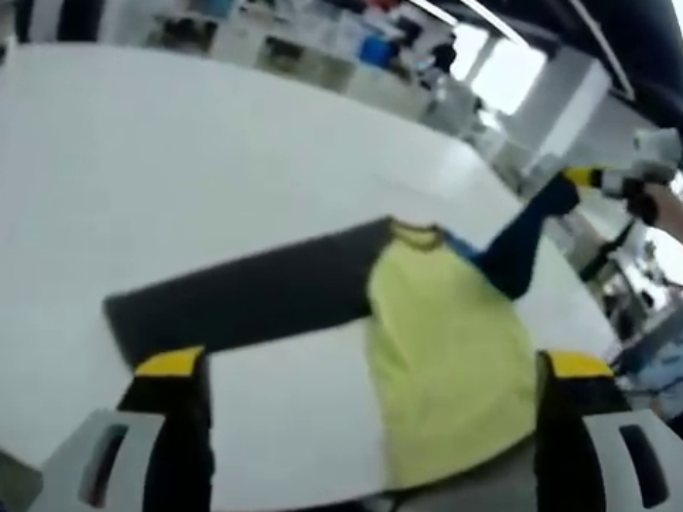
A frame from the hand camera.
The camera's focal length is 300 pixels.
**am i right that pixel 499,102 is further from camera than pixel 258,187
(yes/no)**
yes

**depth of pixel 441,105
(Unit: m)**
~2.363 metres

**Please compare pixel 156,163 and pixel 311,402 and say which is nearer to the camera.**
pixel 311,402

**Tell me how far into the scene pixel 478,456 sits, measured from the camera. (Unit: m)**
~0.281 metres

